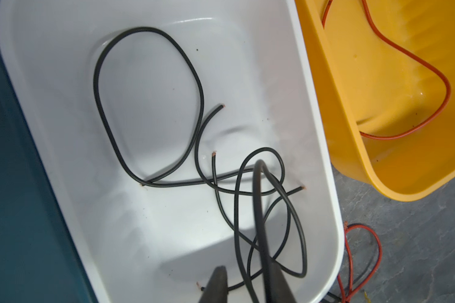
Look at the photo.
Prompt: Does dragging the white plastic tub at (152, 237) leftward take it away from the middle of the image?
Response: yes

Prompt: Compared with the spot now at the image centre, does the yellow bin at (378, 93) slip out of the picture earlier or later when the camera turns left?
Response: earlier

